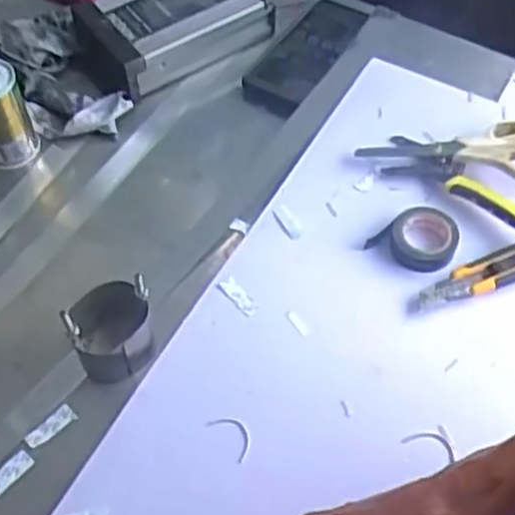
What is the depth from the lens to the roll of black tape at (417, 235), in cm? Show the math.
Edge pixels: (387, 225), (453, 256)
True span across the view ≈ 6.2 cm
Span in the image = √((453 − 387)² + (256 − 225)²) = 73 px
Focal length ≈ 750 px
Depth = focal length × true span / span in the image = 750 × 6.2 / 73 = 63.7 cm
